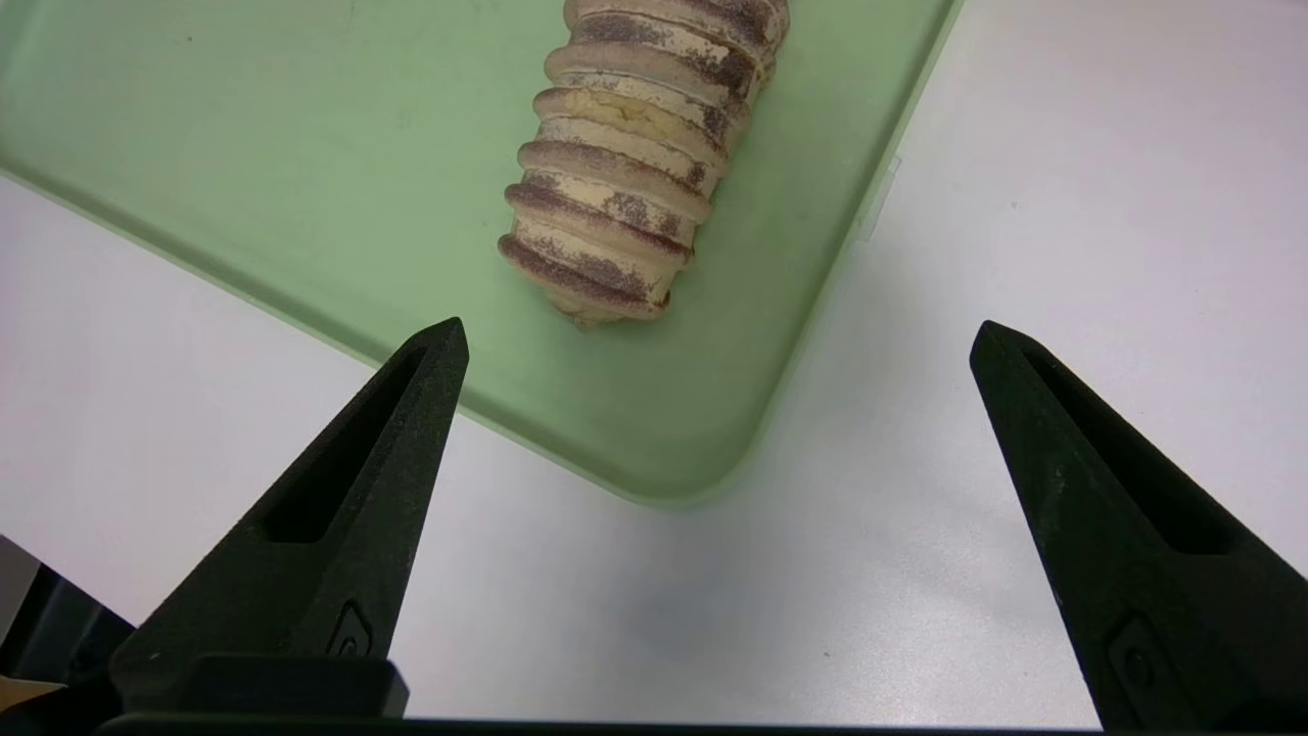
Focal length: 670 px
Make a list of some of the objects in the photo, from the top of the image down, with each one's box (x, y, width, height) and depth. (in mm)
green tray: [0, 0, 956, 503]; 260 mm
brown ridged cylindrical object: [499, 0, 291, 324]; 195 mm

